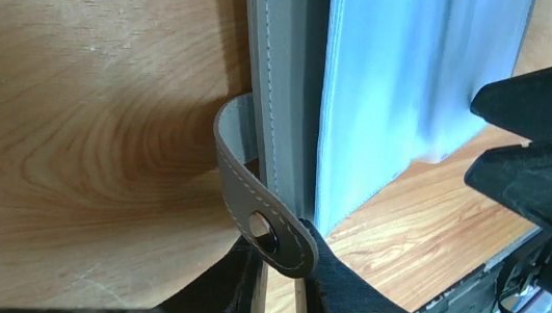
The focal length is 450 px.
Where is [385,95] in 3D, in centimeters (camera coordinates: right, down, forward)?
(3.5, -1.9, 14.2)

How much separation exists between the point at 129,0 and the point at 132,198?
49mm

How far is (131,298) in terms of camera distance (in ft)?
0.433

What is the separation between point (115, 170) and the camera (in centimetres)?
11.0

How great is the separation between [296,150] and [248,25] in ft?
0.119

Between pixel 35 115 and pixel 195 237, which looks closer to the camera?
pixel 35 115

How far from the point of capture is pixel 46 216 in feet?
0.341

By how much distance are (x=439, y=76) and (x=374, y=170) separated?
4.2 centimetres

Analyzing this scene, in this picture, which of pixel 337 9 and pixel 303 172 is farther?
pixel 303 172

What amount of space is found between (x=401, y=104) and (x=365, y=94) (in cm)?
2.5

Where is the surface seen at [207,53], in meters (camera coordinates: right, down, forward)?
(-0.017, -0.025, 0.113)

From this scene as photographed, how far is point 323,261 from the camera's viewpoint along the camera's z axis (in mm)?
103

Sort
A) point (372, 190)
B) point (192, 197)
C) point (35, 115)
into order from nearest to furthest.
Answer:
point (35, 115) → point (192, 197) → point (372, 190)

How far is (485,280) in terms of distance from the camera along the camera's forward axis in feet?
1.259

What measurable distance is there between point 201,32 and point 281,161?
0.134 ft

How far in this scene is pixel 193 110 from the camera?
11.8 centimetres

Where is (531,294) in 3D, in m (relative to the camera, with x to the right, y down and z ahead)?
(0.275, 0.149, 0.468)

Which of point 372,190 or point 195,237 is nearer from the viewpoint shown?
point 195,237

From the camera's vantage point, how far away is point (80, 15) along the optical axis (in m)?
0.091

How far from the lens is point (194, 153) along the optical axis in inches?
4.87

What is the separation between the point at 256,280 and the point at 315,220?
0.169 ft

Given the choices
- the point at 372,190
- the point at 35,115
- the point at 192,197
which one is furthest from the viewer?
the point at 372,190

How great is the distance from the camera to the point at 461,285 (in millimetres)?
347
